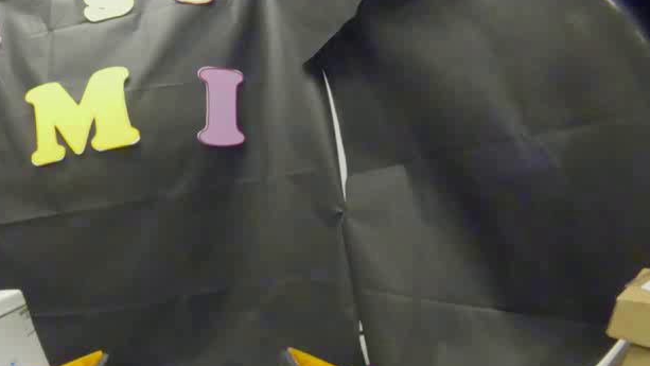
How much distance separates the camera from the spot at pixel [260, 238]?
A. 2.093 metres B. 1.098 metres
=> B.
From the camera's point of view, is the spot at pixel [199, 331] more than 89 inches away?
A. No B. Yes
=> A.
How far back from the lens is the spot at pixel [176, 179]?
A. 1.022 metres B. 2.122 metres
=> A.
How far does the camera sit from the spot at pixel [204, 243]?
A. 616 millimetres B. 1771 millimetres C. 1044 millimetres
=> C.
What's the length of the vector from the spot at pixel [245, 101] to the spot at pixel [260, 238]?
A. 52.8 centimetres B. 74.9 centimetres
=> A.
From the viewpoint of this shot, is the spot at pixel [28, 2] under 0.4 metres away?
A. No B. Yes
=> A.
